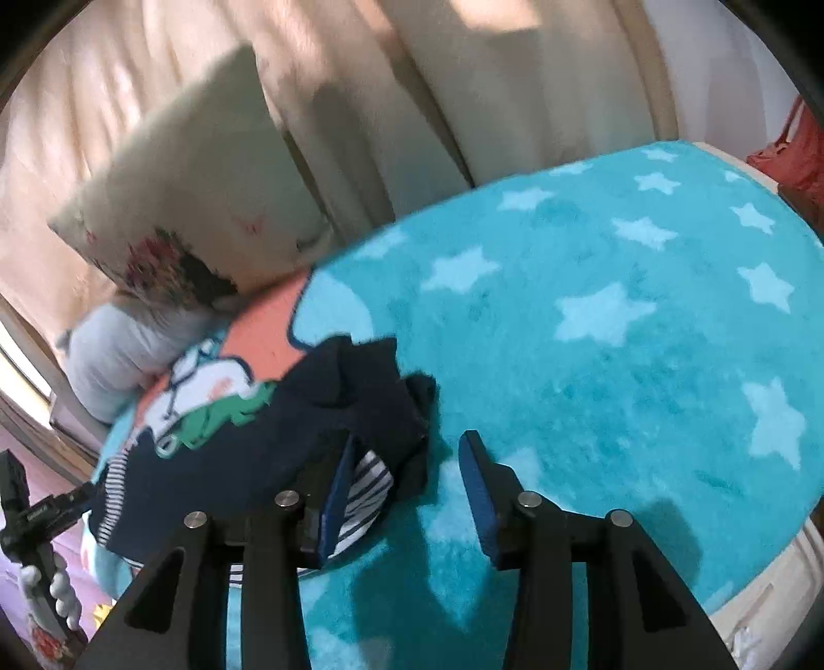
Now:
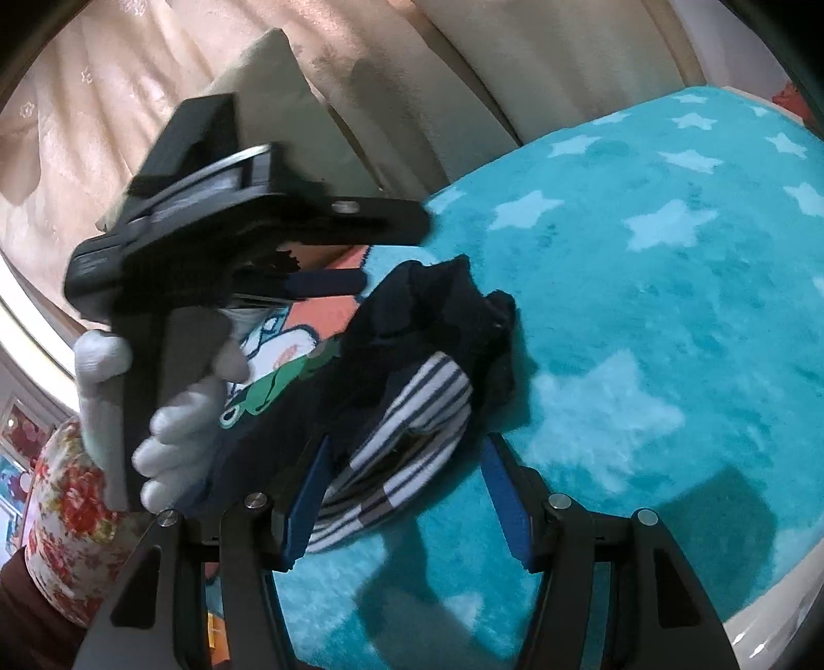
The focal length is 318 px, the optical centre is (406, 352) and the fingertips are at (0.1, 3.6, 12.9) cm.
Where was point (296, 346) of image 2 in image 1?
[230, 380]
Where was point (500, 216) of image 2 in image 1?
[437, 272]
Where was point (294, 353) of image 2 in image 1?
[228, 388]
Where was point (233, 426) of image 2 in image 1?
[172, 458]
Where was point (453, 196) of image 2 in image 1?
[395, 239]
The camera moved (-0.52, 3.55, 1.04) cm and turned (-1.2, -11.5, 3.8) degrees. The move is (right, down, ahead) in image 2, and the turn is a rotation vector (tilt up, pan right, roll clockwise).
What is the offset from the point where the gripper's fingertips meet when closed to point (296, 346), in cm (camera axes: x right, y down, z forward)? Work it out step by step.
In image 1: (230, 380)
Lens distortion: too large to triangulate
Estimated depth ≈ 30.3 cm
Right of the camera ≈ -10.9 cm
Down from the camera ≈ -0.6 cm
Offset = (right, down, depth) - fingertips = (-10.9, -0.6, 30.3) - (0.1, 3.6, 12.9) = (-11.0, -4.2, 17.4) cm
If I closed now, would that point be between the fingertips? no
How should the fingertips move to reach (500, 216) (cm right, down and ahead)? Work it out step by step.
In image 1: (437, 272)
Lens distortion: too large to triangulate
Estimated depth ≈ 22.3 cm
Right of the camera ≈ 7.3 cm
Down from the camera ≈ -10.6 cm
Offset = (right, down, depth) - fingertips = (7.3, -10.6, 22.3) - (0.1, 3.6, 12.9) = (7.2, -14.2, 9.4) cm
If I closed now, would that point be between the fingertips? no
